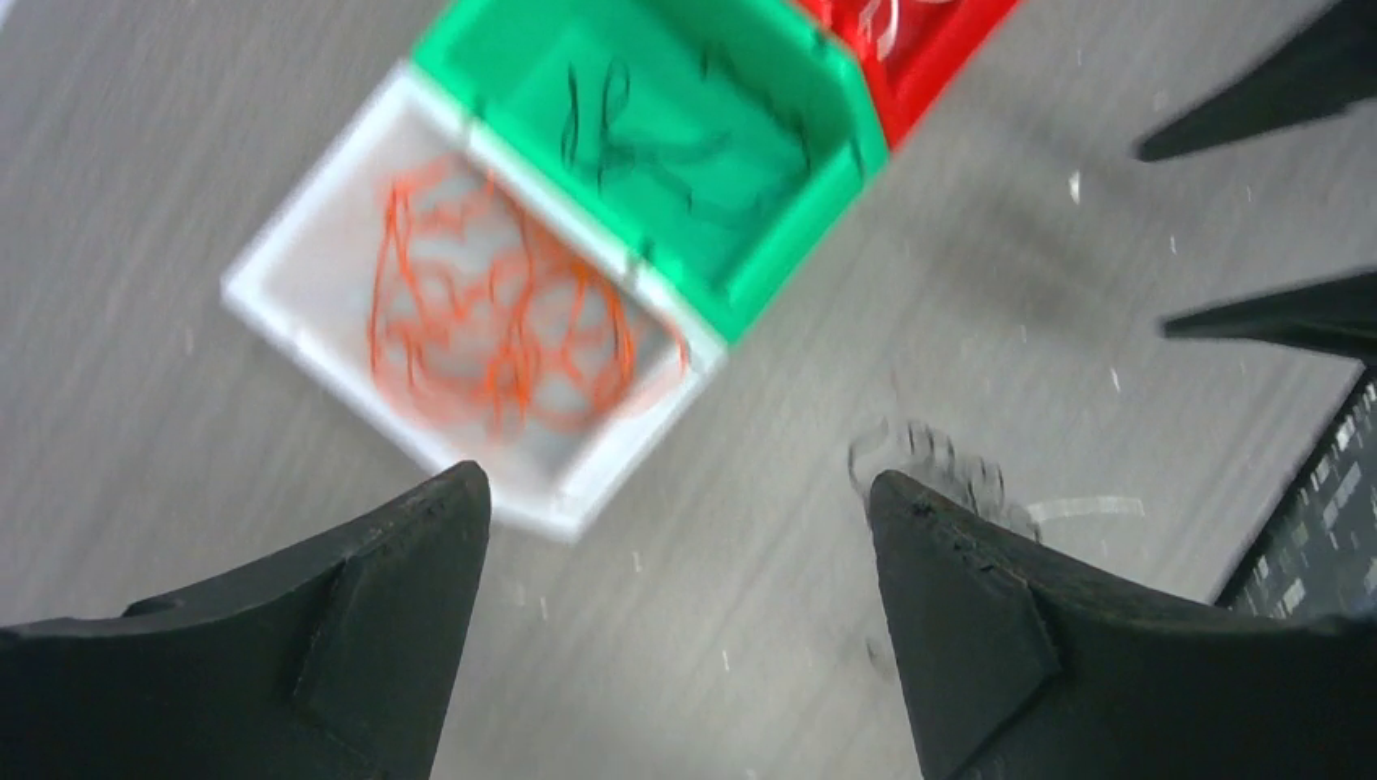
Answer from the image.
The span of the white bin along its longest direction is 0.186 m.
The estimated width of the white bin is 0.122 m.
